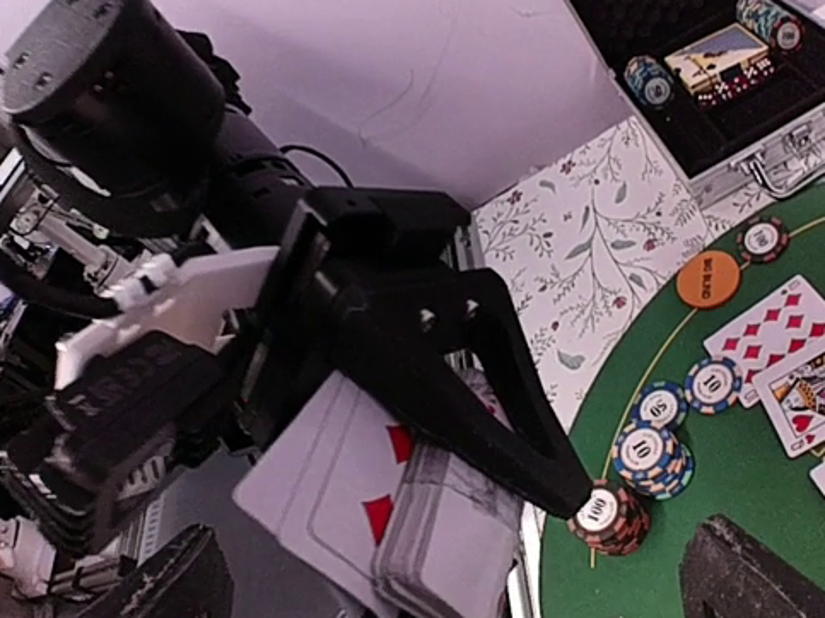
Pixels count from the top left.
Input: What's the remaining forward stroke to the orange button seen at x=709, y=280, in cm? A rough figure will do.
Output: 29 centimetres ahead.
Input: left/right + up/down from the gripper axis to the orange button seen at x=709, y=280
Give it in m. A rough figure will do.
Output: The gripper should go 0.19 metres right and 0.09 metres down.
